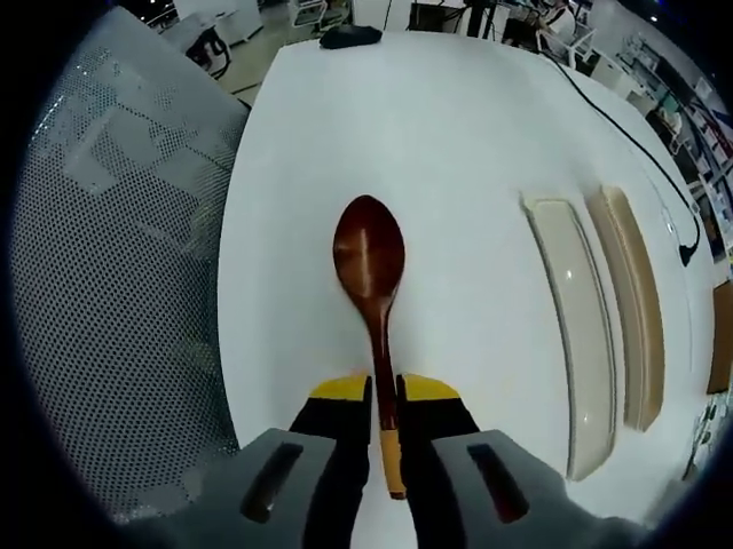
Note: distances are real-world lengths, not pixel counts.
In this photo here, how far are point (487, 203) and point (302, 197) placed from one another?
132mm

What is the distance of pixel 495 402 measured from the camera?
0.377 feet

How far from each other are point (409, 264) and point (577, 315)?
0.131 m

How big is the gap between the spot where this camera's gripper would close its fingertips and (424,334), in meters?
0.023

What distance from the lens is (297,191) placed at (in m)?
0.163

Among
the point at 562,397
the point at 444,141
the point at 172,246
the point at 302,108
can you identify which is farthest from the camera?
the point at 302,108

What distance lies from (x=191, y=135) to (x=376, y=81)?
8.05 inches

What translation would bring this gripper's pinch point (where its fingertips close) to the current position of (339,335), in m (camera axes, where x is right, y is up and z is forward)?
(-0.033, 0.017, 0.003)

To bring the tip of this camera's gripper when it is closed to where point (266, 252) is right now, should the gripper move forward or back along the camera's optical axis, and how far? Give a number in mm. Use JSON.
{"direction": "forward", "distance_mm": 21}

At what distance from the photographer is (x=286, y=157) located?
0.176 m

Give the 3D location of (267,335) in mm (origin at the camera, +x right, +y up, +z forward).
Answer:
(-66, -41, 131)

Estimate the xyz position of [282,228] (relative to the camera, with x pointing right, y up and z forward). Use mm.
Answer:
(-65, 26, 153)

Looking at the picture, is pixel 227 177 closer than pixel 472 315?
No

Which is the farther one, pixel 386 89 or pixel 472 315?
pixel 386 89

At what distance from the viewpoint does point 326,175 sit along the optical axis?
167mm

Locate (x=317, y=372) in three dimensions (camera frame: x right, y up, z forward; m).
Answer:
(-0.034, -0.059, 0.124)

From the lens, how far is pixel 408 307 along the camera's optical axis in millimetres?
135

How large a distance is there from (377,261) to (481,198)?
0.092 m

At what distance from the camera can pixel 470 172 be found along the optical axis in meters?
0.167

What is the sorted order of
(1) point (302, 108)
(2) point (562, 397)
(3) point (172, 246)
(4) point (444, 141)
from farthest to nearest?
1. (1) point (302, 108)
2. (4) point (444, 141)
3. (3) point (172, 246)
4. (2) point (562, 397)

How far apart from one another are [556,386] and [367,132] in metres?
0.242

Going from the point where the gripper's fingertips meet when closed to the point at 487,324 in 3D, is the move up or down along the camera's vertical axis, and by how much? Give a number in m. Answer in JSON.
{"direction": "up", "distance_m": 0.021}

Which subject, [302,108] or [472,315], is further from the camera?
[302,108]

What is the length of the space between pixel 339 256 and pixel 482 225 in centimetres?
9.6

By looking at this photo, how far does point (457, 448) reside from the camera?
0.171 feet

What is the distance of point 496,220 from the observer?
15.3 cm

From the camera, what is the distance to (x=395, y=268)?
0.437ft
